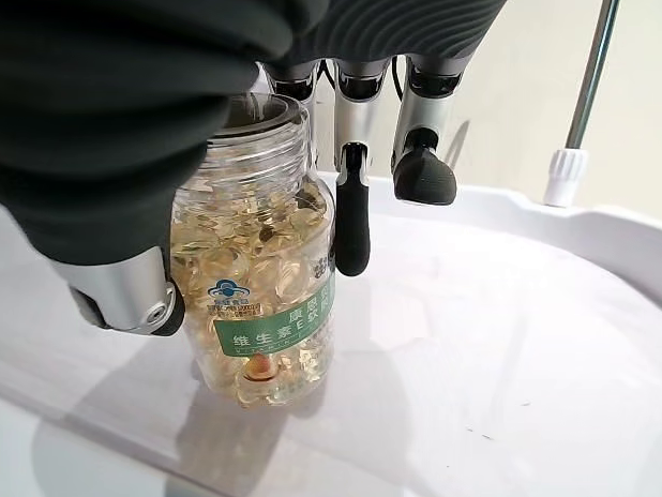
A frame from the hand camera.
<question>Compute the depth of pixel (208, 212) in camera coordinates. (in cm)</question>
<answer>Pixel (208, 212) sits about 8.0 cm away.</answer>
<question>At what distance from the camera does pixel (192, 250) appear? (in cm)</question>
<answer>Its depth is about 8.0 cm.</answer>
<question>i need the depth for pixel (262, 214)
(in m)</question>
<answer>0.083 m.</answer>
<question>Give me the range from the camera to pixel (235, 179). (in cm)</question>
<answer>It's about 7.7 cm away.</answer>
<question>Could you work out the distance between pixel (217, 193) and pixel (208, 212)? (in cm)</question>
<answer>Estimated: 0.5 cm.</answer>
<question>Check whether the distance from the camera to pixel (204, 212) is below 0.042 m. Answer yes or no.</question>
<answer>No.</answer>
